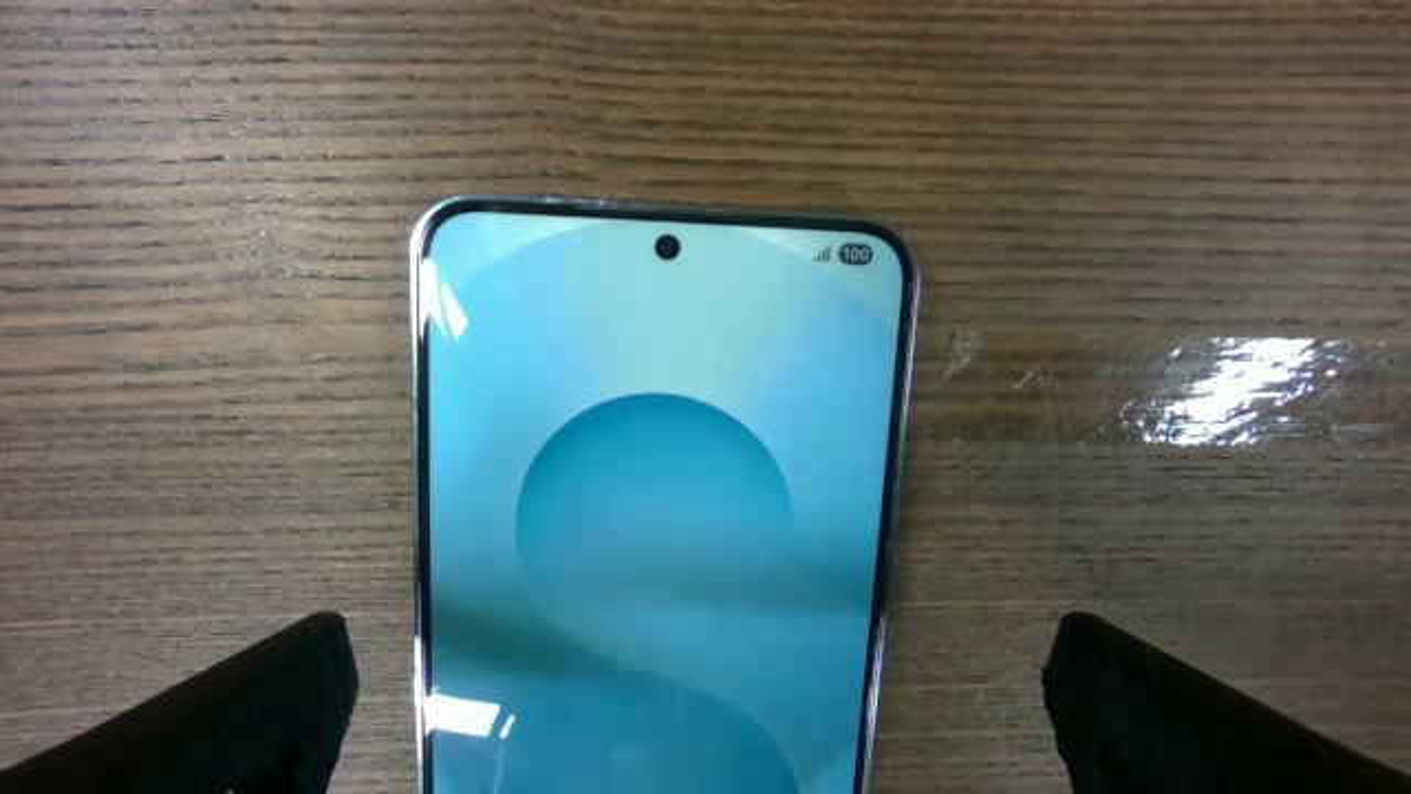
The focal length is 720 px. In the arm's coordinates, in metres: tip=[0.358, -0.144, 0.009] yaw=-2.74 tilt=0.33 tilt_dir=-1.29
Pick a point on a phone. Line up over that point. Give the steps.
Phone: at (660, 508)
Spot straight below the gripper: (697, 600)
Error right in the picture ~ -0.005 m
Error up in the picture ~ 0.015 m
Picture right, in the arm's axes = (cos(yaw), sin(yaw)) = (cos(-2.74), sin(-2.74)) = (-0.920, -0.391)
Picture up, in the arm's axes = (-sin(yaw), cos(yaw)) = (0.391, -0.920)
Move = error right * picture right + error up * picture up = -0.005 * (-0.920, -0.391) + 0.015 * (0.391, -0.920) = (0.010, -0.012) m
Goal = tip + move = (0.358, -0.144) + (0.010, -0.012) = (0.368, -0.156) m
Distance to move = sqrt(0.010**2 + (-0.012)**2) = 0.016 m
Lined up to begin with (within 0.02 m)? 0.016 < 0.02, so yes
